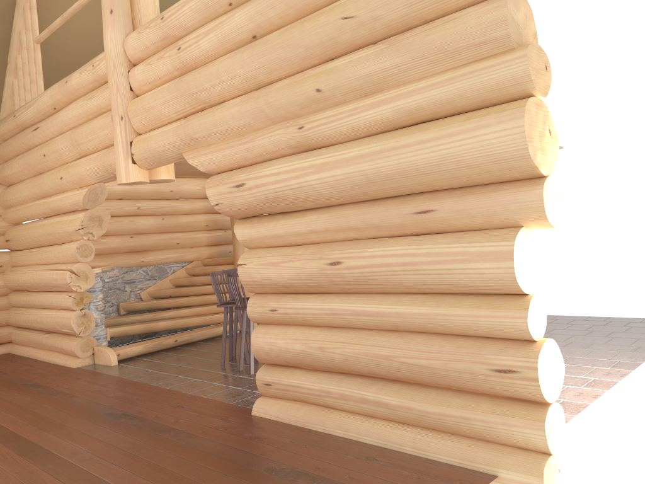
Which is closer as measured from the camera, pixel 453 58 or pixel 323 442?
pixel 453 58

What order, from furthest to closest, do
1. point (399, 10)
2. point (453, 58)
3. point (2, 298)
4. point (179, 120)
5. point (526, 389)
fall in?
point (2, 298) → point (179, 120) → point (399, 10) → point (453, 58) → point (526, 389)

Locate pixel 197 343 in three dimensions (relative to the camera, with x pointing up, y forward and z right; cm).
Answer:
(-181, 993, -222)

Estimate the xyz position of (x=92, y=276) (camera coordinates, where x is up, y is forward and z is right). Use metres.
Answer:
(-0.55, 8.91, -3.67)

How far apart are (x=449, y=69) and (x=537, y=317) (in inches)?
71.8

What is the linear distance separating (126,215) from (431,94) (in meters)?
8.19

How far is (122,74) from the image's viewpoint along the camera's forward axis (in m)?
7.09

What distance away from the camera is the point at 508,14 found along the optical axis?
3.57m

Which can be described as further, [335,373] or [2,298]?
[2,298]

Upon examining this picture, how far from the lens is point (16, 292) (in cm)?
1071

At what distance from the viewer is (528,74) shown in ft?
11.6

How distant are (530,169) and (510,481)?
6.65 feet

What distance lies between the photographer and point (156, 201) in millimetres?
11183

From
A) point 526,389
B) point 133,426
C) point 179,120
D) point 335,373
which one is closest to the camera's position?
point 526,389

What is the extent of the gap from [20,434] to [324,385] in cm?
313

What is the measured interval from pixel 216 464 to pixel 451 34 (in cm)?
361

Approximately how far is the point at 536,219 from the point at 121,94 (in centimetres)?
553

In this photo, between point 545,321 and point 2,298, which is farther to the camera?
point 2,298

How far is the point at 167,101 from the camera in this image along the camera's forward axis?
641 cm

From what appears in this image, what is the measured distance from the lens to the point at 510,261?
11.8 ft

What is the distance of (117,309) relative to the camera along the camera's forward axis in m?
10.5

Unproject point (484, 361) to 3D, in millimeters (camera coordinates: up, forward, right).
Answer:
(-808, 3782, 1098)

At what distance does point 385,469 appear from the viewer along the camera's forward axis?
156 inches
